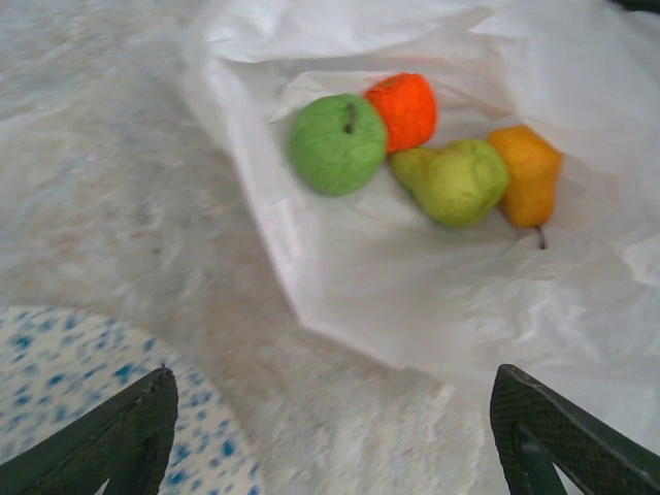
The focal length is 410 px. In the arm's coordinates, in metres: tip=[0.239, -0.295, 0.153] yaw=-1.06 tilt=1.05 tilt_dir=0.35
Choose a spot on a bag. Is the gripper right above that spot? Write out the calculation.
Bag: pixel (423, 296)
Going straight down, the gripper lands at: (260, 449)
Error right in the picture ~ 0.107 m
Error up in the picture ~ 0.101 m
Picture right, in the arm's axes = (cos(yaw), sin(yaw)) = (cos(-1.06), sin(-1.06)) = (0.489, -0.872)
Picture up, in the arm's axes = (-sin(yaw), cos(yaw)) = (0.872, 0.489)
Move = error right * picture right + error up * picture up = 0.107 * (0.489, -0.872) + 0.101 * (0.872, 0.489) = (0.140, -0.044) m
New position = tip + move = (0.239, -0.295) + (0.140, -0.044) = (0.379, -0.339) m
Length of the move = sqrt(0.140**2 + (-0.044)**2) = 0.147 m
Lined up (within 0.02 m)? 0.147 >= 0.02, so no
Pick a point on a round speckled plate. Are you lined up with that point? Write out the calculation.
Round speckled plate: pixel (67, 360)
Going straight down, the gripper lands at: (260, 449)
Error right in the picture ~ -0.104 m
Error up in the picture ~ 0.039 m
Picture right, in the arm's axes = (cos(yaw), sin(yaw)) = (cos(-1.06), sin(-1.06)) = (0.489, -0.872)
Picture up, in the arm's axes = (-sin(yaw), cos(yaw)) = (0.872, 0.489)
Move = error right * picture right + error up * picture up = -0.104 * (0.489, -0.872) + 0.039 * (0.872, 0.489) = (-0.017, 0.110) m
New position = tip + move = (0.239, -0.295) + (-0.017, 0.110) = (0.222, -0.185) m
Length of the move = sqrt((-0.017)**2 + 0.110**2) = 0.111 m
Lined up (within 0.02 m)? 0.111 >= 0.02, so no
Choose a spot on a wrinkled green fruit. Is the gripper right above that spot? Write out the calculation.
Wrinkled green fruit: pixel (457, 180)
Going straight down, the gripper lands at: (260, 449)
Error right in the picture ~ 0.117 m
Error up in the picture ~ 0.167 m
Picture right, in the arm's axes = (cos(yaw), sin(yaw)) = (cos(-1.06), sin(-1.06)) = (0.489, -0.872)
Picture up, in the arm's axes = (-sin(yaw), cos(yaw)) = (0.872, 0.489)
Move = error right * picture right + error up * picture up = 0.117 * (0.489, -0.872) + 0.167 * (0.872, 0.489) = (0.203, -0.020) m
New position = tip + move = (0.239, -0.295) + (0.203, -0.020) = (0.442, -0.315) m
Length of the move = sqrt(0.203**2 + (-0.020)**2) = 0.204 m
Lined up (within 0.02 m)? 0.204 >= 0.02, so no
